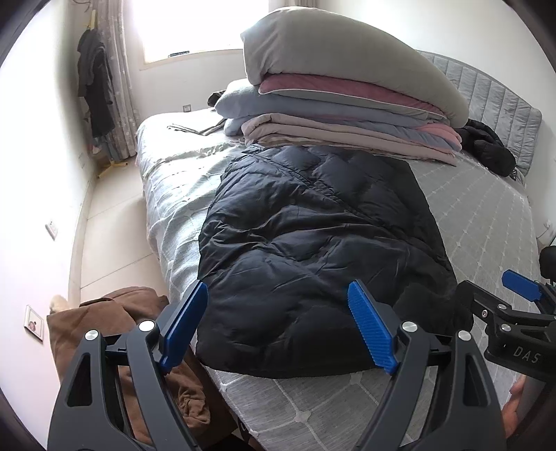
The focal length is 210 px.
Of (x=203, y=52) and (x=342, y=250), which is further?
(x=203, y=52)

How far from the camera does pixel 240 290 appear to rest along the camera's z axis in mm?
168

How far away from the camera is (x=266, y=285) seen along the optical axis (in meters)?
0.17

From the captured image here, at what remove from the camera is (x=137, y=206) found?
1.08m

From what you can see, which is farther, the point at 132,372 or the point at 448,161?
the point at 448,161

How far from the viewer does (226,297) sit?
0.17 metres

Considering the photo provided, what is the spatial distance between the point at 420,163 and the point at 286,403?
771 mm

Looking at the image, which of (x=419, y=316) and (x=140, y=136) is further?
(x=140, y=136)

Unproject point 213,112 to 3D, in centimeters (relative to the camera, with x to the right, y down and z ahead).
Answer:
(-30.6, -56.3, 91.3)

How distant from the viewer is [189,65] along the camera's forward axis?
1.48 m

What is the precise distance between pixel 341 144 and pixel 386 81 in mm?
267

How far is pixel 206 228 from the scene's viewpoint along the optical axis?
0.761 feet

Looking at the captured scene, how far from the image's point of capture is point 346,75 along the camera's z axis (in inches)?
18.91

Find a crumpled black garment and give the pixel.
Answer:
[490,149]

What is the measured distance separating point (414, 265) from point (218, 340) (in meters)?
0.18

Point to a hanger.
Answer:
(96, 86)

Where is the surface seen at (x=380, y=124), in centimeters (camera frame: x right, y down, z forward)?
(34.4, -33.9, 59.1)

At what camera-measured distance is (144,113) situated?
1.50 m

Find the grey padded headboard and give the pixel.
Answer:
(500, 97)

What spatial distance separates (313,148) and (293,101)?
0.33 meters
